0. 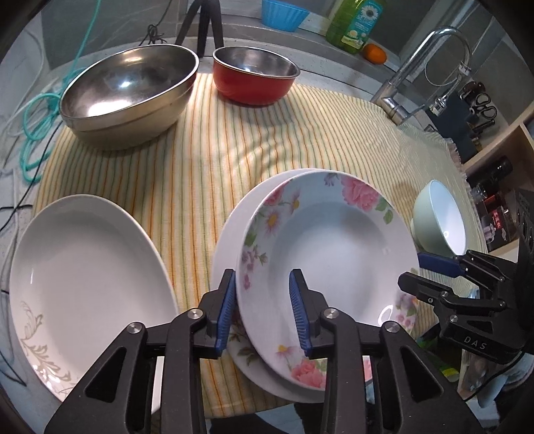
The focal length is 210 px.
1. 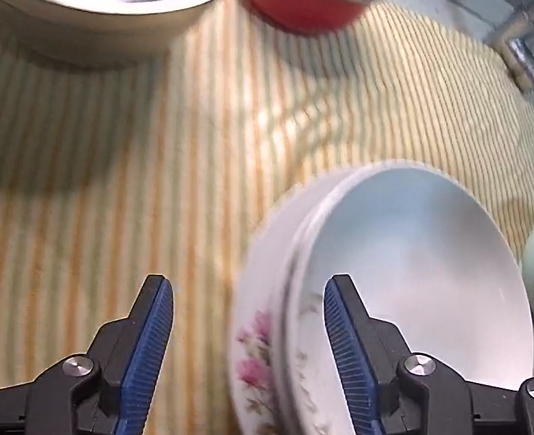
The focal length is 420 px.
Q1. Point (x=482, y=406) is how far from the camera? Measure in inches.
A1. About 2.9 inches

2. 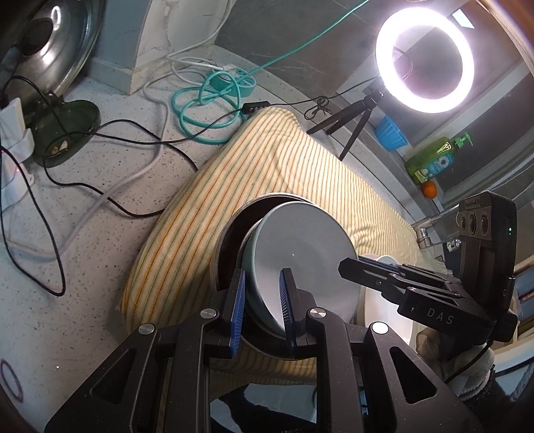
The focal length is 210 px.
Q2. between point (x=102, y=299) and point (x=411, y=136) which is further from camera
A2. Point (x=411, y=136)

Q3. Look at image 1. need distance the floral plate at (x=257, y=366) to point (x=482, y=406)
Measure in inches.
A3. About 4.4 inches

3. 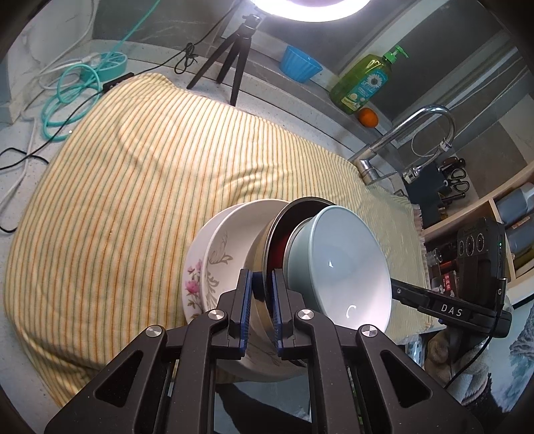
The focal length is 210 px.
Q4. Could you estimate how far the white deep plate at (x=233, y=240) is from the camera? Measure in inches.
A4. About 7.6 inches

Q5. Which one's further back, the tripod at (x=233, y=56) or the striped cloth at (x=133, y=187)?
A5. The tripod

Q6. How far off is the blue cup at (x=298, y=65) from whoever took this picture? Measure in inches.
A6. About 15.4 inches

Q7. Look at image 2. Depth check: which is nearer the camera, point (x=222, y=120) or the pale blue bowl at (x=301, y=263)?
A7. The pale blue bowl at (x=301, y=263)

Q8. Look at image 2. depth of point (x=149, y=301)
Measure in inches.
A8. About 6.1 inches

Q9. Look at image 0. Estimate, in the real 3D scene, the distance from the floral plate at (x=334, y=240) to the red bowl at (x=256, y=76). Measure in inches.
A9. About 7.1 inches

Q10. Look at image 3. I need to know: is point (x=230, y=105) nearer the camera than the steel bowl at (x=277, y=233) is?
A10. No

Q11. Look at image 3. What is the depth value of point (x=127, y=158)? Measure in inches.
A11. About 8.0 inches

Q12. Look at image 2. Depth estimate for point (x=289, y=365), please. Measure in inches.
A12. About 7.5 inches

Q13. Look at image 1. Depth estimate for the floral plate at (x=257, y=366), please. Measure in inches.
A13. About 6.8 inches

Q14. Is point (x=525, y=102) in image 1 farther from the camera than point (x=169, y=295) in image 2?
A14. Yes

